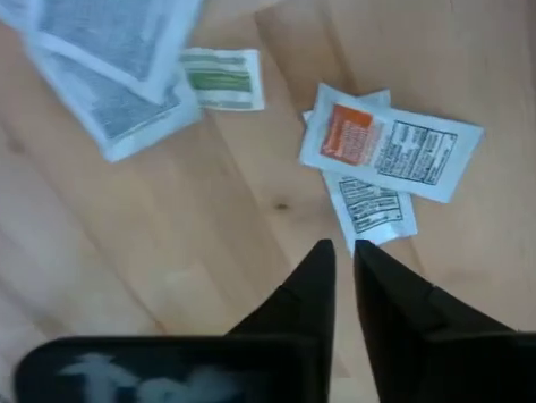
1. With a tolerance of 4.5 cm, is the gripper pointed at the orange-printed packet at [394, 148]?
Yes.
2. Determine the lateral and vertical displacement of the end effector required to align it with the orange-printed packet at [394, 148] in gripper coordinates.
To center the orange-printed packet at [394, 148] on the tool axis, the gripper moves 1.9 cm to the right and 2.5 cm up.
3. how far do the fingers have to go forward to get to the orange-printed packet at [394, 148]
In the pointing direction, the distance still to close between the jaws and the orange-printed packet at [394, 148] is 4.1 cm.
